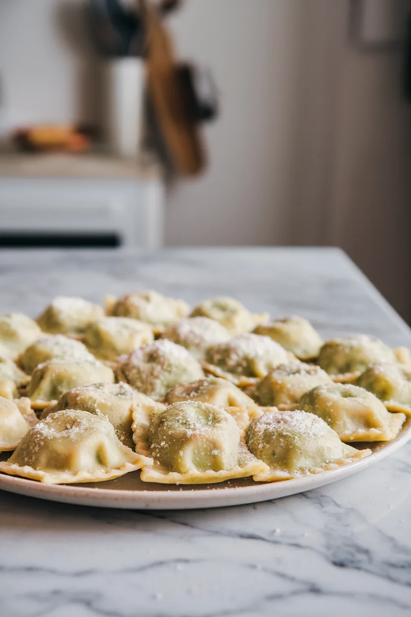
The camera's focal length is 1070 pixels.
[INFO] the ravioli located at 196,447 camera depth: 48.4 cm.
